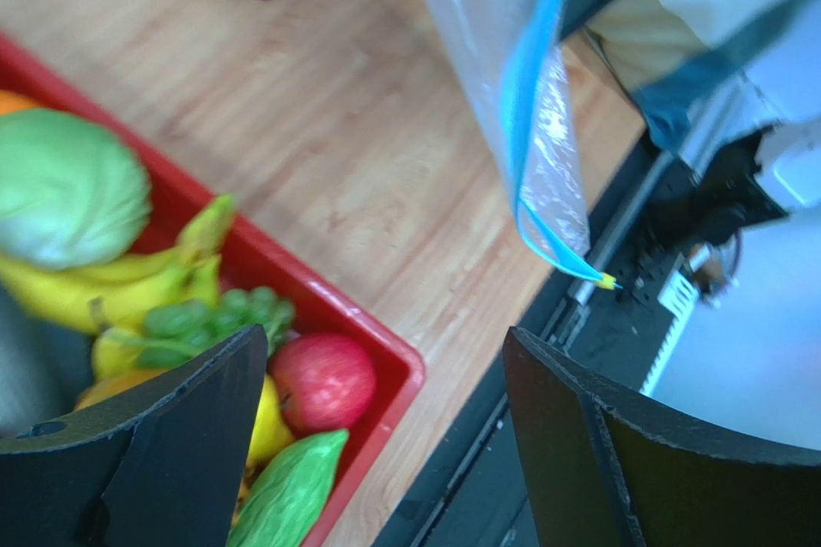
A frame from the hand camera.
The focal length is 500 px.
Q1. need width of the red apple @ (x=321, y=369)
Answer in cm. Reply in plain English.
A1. The physical width of the red apple @ (x=321, y=369) comes out to 7.2 centimeters.

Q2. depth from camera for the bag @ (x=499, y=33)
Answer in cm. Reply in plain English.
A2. Measured from the camera, the bag @ (x=499, y=33) is 27.9 centimeters away.

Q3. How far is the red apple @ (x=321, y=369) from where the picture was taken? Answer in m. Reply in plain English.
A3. The depth of the red apple @ (x=321, y=369) is 0.356 meters.

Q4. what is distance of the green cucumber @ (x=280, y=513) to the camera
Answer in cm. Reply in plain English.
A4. The distance between the lens and the green cucumber @ (x=280, y=513) is 30.7 centimeters.

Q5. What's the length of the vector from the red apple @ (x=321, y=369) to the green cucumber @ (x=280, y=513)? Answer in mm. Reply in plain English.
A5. The vector from the red apple @ (x=321, y=369) to the green cucumber @ (x=280, y=513) has a length of 97 millimeters.

